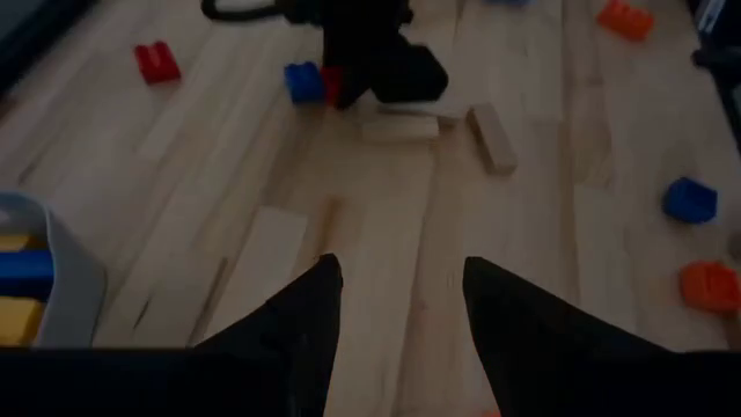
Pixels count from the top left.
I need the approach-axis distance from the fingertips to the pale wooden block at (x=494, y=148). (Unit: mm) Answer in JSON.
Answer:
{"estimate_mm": 256}
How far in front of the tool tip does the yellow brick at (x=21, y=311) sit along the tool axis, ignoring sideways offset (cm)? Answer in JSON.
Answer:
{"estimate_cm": 7.1}
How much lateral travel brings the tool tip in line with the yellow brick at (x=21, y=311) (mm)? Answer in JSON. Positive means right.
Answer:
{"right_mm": -198}
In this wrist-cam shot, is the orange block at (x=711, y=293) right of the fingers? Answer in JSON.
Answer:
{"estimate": true}
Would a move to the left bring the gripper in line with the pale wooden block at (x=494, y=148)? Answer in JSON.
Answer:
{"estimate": false}
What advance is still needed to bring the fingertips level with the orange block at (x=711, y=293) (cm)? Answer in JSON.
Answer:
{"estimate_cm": 16.4}
